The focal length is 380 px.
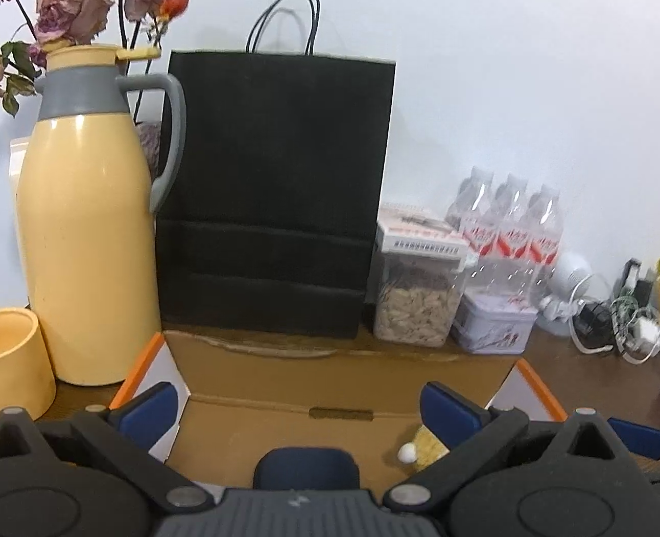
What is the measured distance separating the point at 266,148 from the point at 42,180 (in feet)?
0.77

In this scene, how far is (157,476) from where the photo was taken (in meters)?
0.06

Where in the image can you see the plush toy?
[423, 448]

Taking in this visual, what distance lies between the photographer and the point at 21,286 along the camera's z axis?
53.3 cm

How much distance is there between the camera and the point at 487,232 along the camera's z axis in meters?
0.51

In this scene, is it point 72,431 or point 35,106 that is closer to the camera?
point 72,431

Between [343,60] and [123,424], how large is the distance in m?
0.39

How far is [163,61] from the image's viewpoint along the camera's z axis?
0.44 metres

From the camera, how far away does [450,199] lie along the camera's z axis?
1.777 ft

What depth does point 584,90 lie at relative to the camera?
481 millimetres

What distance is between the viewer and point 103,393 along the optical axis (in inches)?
11.86

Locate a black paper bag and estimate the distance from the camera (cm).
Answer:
(272, 195), 41.3 cm

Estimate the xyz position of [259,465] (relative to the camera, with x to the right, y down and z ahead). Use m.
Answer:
(-0.048, 0.139, 0.240)

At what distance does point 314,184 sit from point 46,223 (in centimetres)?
27.2

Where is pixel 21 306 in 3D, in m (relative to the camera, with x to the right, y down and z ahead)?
(-0.580, 0.062, 0.546)

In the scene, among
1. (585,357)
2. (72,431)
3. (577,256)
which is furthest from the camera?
(577,256)

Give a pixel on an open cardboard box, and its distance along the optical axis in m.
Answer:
(252, 369), 0.310 m

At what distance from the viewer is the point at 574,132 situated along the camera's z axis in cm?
50.8

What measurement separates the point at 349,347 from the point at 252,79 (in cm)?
32.7

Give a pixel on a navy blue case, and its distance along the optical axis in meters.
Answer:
(305, 466), 0.235 meters

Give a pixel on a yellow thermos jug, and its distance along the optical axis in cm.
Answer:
(88,236), 26.7 cm

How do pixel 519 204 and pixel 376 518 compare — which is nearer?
pixel 376 518
